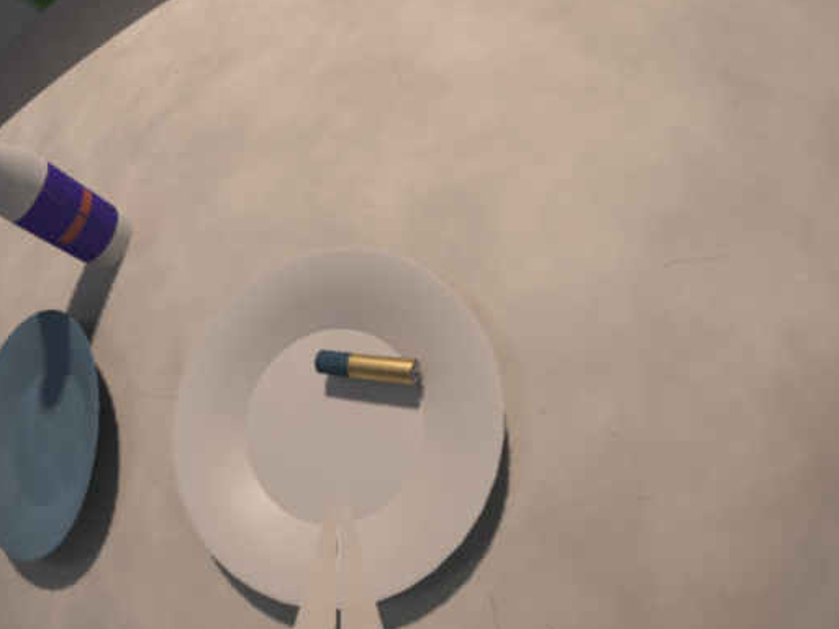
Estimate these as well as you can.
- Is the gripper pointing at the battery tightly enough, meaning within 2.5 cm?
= yes
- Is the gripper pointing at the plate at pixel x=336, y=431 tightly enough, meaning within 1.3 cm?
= no
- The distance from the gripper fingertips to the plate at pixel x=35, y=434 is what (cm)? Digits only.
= 29.4
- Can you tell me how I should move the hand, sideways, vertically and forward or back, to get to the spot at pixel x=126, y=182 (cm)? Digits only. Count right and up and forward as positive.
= (-16.5, +6.8, +27.7)
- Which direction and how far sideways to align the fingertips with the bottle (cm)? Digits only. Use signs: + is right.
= -18.1
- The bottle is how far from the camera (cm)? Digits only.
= 27.0
